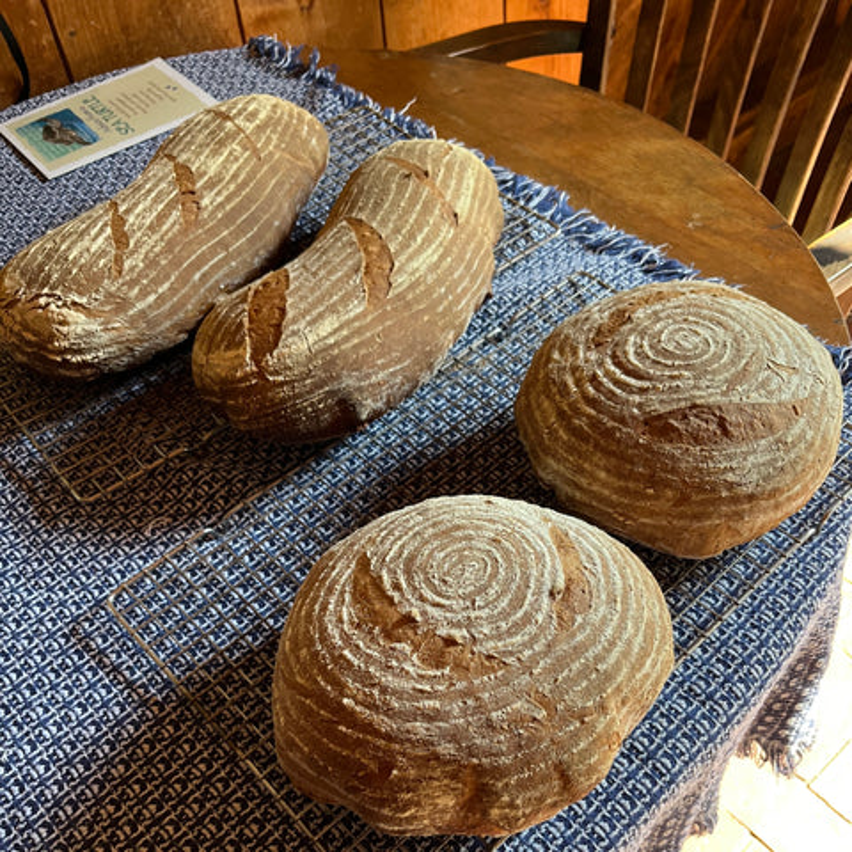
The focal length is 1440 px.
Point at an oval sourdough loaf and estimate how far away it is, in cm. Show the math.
Pixel: (465, 666)
Opposite edges: (277, 730), (664, 602)
Size in the image = sqrt((664 - 277)^2 + (730 - 602)^2) = 408 px
Actual size ≈ 22.7 cm
Distance from the camera = focal length * actual size / size in the image = 1440 * 22.7 / 408 = 80.1 cm
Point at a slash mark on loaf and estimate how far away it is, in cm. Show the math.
Pixel: (723, 423)
Opposite edges: (641, 430), (806, 409)
Size in the image = sqrt((806 - 641)^2 + (430 - 409)^2) = 166 px
Actual size ≈ 10.4 cm
Distance from the camera = focal length * actual size / size in the image = 1440 * 10.4 / 166 = 90.2 cm
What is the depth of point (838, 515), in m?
0.978
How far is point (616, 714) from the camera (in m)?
0.803
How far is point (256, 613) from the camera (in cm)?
94.5
